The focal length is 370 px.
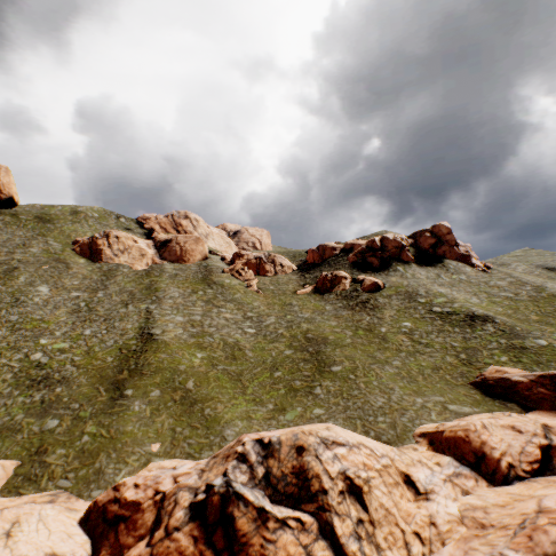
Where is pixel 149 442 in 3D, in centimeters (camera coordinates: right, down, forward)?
(-1043, 1345, 2921)

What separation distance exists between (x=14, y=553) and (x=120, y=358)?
85.1 feet

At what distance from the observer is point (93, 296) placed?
183 feet

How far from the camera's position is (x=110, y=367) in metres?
39.7

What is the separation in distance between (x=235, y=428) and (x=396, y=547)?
52.7 feet

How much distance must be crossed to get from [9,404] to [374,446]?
111 ft

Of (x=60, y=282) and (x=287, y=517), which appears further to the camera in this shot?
(x=60, y=282)

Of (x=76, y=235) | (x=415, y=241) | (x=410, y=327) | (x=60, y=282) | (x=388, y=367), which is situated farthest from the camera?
(x=76, y=235)

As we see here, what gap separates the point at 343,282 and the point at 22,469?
155 ft

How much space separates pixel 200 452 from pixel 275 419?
6.85m

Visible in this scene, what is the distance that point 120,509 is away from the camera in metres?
19.3

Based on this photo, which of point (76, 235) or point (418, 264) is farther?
point (76, 235)

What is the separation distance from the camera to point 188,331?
46.6m

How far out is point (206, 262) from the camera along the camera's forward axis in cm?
7209

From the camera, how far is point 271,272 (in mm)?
71735

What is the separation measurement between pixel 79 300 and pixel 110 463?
34.0m

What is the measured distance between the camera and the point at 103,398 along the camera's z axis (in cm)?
3448

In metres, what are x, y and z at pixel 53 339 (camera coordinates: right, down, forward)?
(-27.51, 7.70, 45.16)

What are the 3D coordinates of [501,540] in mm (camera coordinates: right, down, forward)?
(10760, 12658, 16580)

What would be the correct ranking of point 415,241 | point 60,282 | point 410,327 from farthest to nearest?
1. point 415,241
2. point 60,282
3. point 410,327

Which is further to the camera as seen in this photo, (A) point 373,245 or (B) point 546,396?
(A) point 373,245

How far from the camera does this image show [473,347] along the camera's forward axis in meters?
40.9

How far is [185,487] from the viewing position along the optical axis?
748 inches
